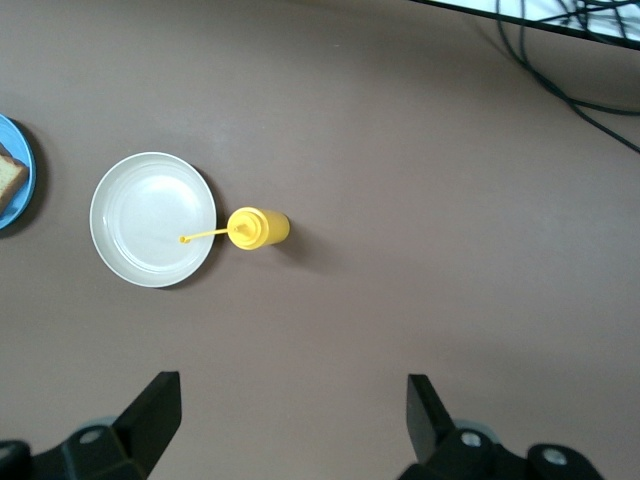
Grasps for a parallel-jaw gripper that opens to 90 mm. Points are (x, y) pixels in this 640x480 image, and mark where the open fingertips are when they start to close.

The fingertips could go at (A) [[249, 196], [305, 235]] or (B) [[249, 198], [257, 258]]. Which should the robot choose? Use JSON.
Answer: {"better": "B", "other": "slips"}

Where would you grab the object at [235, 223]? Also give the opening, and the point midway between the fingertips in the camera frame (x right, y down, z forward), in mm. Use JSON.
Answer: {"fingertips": [[251, 199], [253, 257]], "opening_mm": 68, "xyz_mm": [-81, -15, 449]}

